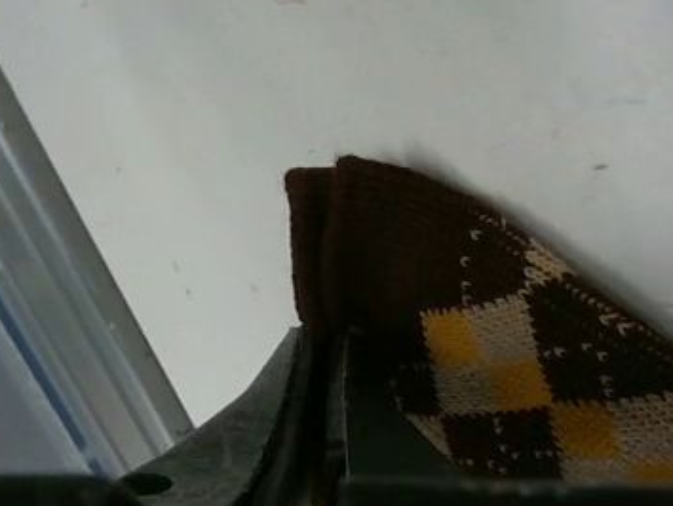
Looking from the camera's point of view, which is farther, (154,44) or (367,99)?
(154,44)

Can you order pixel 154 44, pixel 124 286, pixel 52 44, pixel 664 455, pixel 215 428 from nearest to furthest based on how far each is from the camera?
pixel 215 428 < pixel 664 455 < pixel 154 44 < pixel 52 44 < pixel 124 286

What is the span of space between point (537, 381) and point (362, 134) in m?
0.054

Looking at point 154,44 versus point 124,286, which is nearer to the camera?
point 154,44

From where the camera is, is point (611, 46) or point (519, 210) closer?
point (611, 46)

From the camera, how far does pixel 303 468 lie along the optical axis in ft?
0.324

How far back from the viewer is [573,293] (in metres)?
0.122

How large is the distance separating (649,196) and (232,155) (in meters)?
0.088

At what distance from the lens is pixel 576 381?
0.125 meters

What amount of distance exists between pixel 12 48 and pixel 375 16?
11.7 cm

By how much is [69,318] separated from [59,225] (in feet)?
0.127

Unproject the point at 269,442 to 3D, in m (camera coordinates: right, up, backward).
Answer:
(-0.008, -0.022, -0.089)

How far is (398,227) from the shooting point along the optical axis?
0.451 feet

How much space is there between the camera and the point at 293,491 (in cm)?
9.0

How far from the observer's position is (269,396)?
10.6 centimetres

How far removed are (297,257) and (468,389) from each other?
4.2 centimetres

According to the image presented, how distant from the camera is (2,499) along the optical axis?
0.112 feet

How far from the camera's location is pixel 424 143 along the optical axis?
131 mm

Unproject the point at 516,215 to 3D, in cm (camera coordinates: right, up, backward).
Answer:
(3.1, 0.6, -12.6)

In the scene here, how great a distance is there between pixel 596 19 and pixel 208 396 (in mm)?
158

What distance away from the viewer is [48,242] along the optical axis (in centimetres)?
23.3

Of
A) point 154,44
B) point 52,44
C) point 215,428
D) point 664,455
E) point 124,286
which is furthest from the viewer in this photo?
point 124,286

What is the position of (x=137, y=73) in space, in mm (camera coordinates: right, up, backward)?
(-45, 41, -170)
